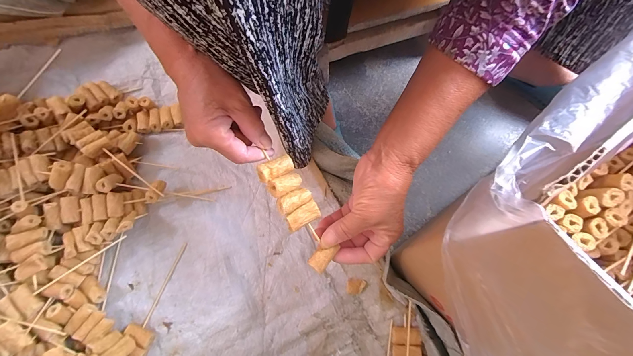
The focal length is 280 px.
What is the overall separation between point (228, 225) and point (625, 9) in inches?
23.06

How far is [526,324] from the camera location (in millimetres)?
144

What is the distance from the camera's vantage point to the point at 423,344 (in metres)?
0.36

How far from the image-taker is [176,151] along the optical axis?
49.3 cm

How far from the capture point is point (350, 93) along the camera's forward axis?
0.53 m

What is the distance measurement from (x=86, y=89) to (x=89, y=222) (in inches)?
8.94

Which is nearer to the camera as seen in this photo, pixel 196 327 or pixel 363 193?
pixel 363 193

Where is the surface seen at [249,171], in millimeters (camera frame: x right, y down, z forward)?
(-114, -11, 481)

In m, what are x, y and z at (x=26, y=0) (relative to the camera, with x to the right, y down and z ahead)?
(-0.433, -0.266, 0.423)

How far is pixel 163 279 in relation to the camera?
0.42 metres

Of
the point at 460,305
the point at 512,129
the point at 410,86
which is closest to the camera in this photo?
the point at 460,305

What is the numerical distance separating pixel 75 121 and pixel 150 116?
10.3cm

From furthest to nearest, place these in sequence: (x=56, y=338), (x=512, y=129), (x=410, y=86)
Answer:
(x=512, y=129), (x=56, y=338), (x=410, y=86)

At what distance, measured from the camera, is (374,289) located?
1.323 ft

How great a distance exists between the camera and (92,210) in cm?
40.9

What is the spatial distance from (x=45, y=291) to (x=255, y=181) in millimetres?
311

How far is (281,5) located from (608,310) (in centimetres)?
23.4

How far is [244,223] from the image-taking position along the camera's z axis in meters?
0.45

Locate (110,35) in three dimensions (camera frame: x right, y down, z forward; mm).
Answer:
(-389, -268, 534)

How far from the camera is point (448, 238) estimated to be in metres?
0.19

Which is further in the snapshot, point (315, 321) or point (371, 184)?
point (315, 321)

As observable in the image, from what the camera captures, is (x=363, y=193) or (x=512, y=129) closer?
(x=363, y=193)

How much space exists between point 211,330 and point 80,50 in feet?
1.78
